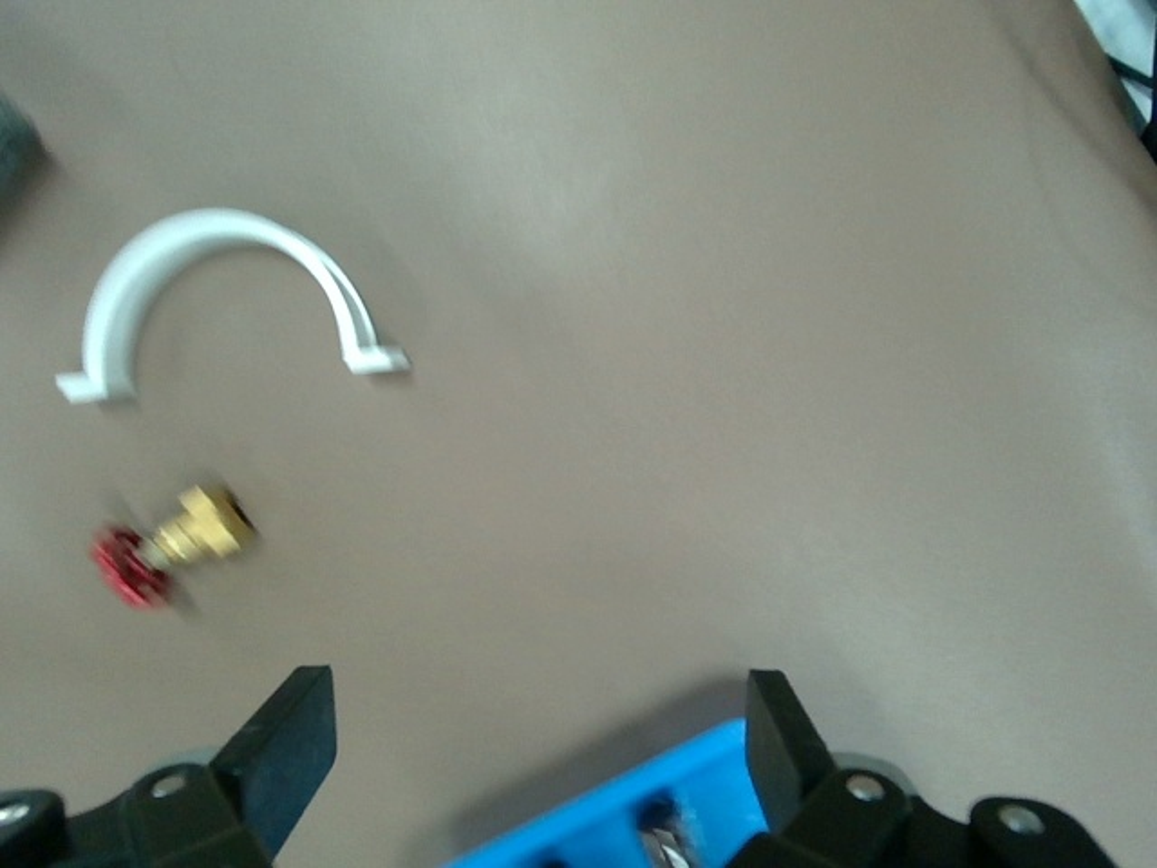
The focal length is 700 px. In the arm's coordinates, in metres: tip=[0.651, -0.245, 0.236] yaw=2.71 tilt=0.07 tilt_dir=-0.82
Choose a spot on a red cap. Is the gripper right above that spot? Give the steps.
Red cap: at (129, 568)
Going straight down, the gripper lands at: (593, 522)
Error right in the image ≈ -0.262 m
Error up in the image ≈ -0.018 m
Image right, in the arm's axes = (cos(yaw), sin(yaw)) = (cos(2.71), sin(2.71)) = (-0.908, 0.418)
Image up, in the arm's axes = (-sin(yaw), cos(yaw)) = (-0.418, -0.908)
Move = error right * image right + error up * image up = -0.262 * (-0.908, 0.418) + (-0.018) * (-0.418, -0.908) = (0.245, -0.093) m
New position = tip + move = (0.651, -0.245) + (0.245, -0.093) = (0.896, -0.338) m
Length of the move = sqrt(0.245^2 + (-0.093)^2) = 0.262 m
Lined up (within 0.02 m)? 0.262 >= 0.02, so no
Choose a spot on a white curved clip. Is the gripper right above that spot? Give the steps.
White curved clip: at (221, 228)
Going straight down, the gripper lands at: (593, 522)
Error right in the image ≈ -0.203 m
Error up in the image ≈ 0.172 m
Image right, in the arm's axes = (cos(yaw), sin(yaw)) = (cos(2.71), sin(2.71)) = (-0.908, 0.418)
Image up, in the arm's axes = (-sin(yaw), cos(yaw)) = (-0.418, -0.908)
Move = error right * image right + error up * image up = -0.203 * (-0.908, 0.418) + 0.172 * (-0.418, -0.908) = (0.112, -0.241) m
New position = tip + move = (0.651, -0.245) + (0.112, -0.241) = (0.763, -0.486) m
Length of the move = sqrt(0.112^2 + (-0.241)^2) = 0.266 m
Lined up (within 0.02 m)? 0.266 >= 0.02, so no
